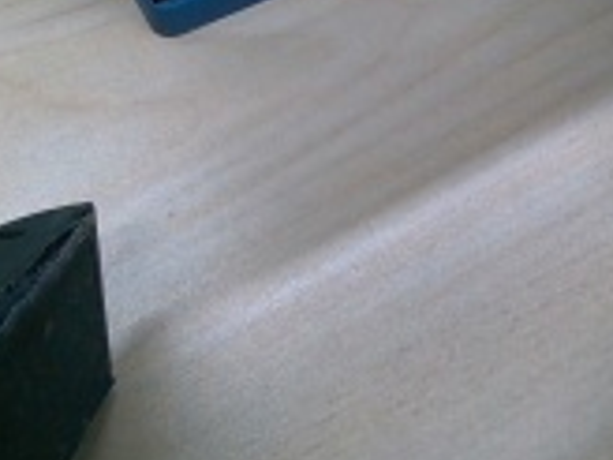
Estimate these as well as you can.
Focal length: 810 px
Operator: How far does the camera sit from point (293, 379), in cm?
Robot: 10.1
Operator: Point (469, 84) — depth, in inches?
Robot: 4.7
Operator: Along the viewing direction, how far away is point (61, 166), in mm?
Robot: 118
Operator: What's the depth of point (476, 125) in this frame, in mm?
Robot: 116
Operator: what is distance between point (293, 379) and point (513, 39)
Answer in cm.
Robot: 6.2
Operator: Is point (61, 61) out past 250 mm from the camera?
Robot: No.
